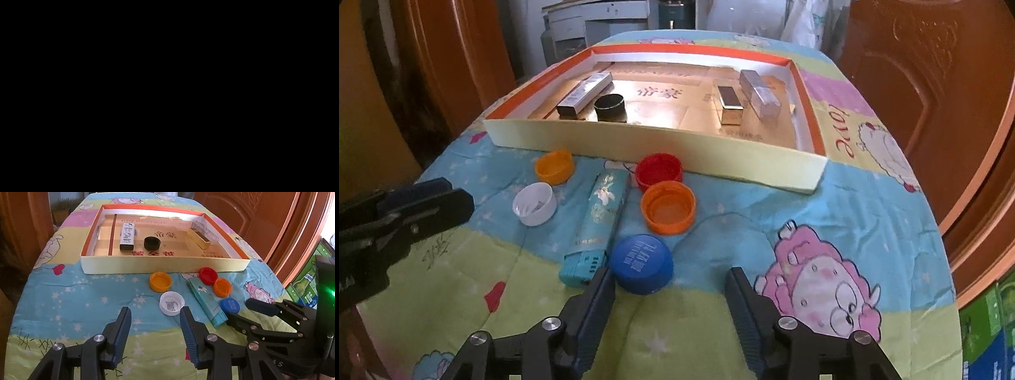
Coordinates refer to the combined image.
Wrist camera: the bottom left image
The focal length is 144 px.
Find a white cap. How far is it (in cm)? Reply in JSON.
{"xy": [172, 303], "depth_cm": 17.4}
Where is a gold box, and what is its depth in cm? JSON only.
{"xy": [200, 238], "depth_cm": 28.6}
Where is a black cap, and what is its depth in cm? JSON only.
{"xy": [152, 242], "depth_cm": 25.9}
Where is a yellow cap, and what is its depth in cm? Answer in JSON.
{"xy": [160, 282], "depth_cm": 19.6}
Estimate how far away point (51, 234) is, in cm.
24.6
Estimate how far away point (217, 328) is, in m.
0.160
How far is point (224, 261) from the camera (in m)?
0.225
